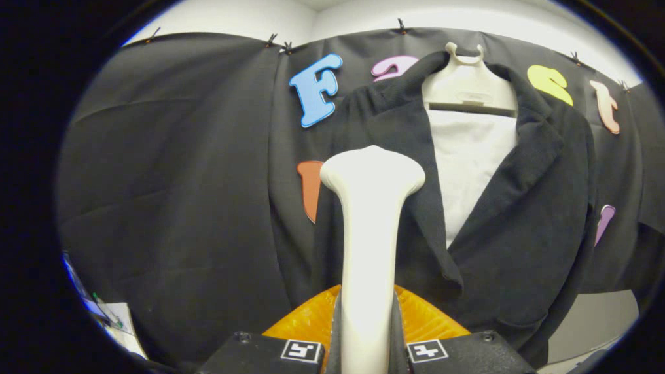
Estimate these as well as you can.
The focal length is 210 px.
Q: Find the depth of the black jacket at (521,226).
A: 16.2 cm
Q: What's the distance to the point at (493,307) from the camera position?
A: 16.8 cm
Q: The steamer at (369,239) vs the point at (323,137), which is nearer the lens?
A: The steamer at (369,239)
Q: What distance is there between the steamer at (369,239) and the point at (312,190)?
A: 67.4 cm
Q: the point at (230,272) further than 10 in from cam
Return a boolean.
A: True
